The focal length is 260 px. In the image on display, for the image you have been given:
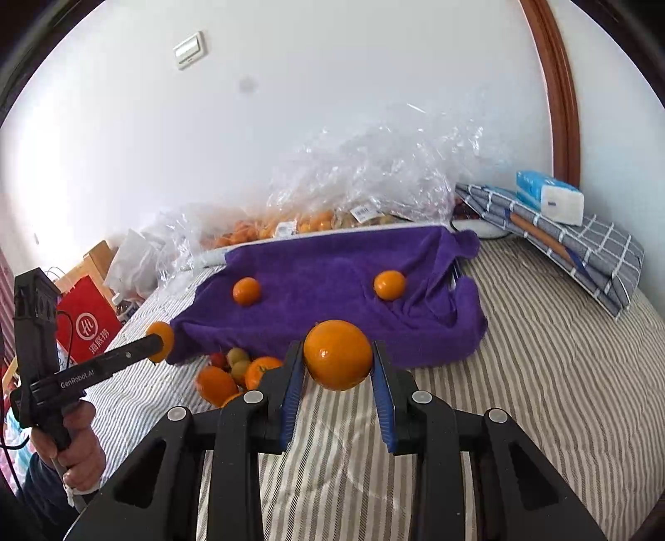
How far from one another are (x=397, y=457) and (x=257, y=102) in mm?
626

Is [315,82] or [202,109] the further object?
[202,109]

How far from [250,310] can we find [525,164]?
0.622 metres

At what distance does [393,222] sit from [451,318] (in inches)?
9.51

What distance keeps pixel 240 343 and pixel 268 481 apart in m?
0.142

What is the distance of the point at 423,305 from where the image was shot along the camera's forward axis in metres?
0.254

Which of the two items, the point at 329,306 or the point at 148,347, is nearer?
the point at 148,347

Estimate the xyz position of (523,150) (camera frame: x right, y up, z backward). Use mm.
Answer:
(417, 291, -399)

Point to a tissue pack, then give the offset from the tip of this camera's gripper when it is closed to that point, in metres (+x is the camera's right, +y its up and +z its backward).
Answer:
(549, 197), offset (0.322, 0.165, -0.143)

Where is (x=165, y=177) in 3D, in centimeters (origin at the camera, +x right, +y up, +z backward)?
(-47.8, 29.4, -56.0)

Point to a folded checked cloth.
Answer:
[582, 245]

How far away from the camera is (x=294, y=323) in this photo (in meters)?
0.285

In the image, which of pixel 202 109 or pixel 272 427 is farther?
pixel 202 109

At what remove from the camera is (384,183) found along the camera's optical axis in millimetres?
415

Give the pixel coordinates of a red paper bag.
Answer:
(89, 329)

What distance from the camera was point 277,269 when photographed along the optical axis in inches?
15.63

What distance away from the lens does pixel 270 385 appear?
0.083 metres

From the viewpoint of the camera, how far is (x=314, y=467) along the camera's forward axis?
0.150 metres

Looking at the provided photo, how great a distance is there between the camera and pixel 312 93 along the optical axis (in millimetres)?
419

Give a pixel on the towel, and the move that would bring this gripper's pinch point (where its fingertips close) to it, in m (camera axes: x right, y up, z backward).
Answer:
[333,266], offset (-0.005, 0.060, -0.237)

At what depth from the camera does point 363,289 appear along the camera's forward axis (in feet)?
0.993
